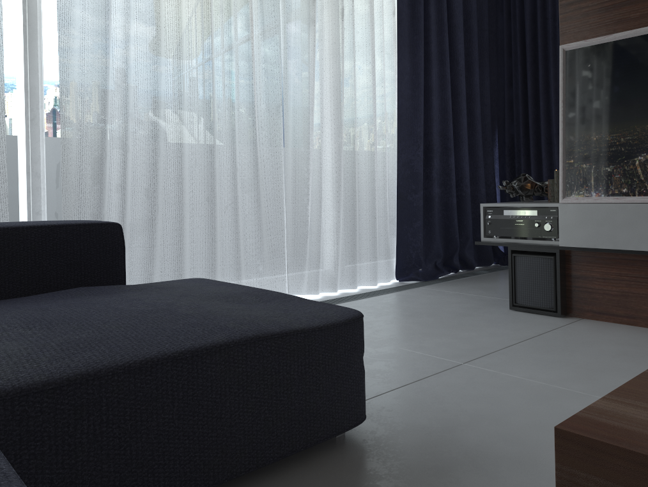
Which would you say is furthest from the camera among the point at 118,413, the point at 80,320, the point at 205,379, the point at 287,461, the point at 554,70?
the point at 554,70

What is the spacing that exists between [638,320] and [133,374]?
211 centimetres

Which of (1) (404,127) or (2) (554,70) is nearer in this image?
(1) (404,127)

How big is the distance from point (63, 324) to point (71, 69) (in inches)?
58.0

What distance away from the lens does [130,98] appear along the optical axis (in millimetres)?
2399

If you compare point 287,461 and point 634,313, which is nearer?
point 287,461

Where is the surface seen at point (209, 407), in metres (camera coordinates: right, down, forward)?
(-0.21, 0.30, 1.06)

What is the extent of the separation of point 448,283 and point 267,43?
179cm

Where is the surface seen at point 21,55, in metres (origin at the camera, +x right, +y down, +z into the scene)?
(-1.23, -0.76, 2.23)

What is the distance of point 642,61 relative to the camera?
7.24 feet

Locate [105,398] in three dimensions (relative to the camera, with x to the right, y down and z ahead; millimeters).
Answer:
(-351, 247, 933)

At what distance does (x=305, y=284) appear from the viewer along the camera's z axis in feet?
10.2

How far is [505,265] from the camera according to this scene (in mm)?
4238

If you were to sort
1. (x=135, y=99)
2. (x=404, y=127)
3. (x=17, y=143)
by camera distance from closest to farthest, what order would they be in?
(x=17, y=143)
(x=135, y=99)
(x=404, y=127)

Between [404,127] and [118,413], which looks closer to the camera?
[118,413]

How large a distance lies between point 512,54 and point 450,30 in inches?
23.3

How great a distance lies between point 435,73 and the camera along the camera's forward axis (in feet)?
12.3

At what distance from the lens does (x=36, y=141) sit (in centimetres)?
226

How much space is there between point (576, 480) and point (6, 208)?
218 centimetres

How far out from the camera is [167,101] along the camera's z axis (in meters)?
2.52

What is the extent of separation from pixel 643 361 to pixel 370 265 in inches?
67.9

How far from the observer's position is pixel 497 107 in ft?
14.0

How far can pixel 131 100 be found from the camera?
2415 millimetres
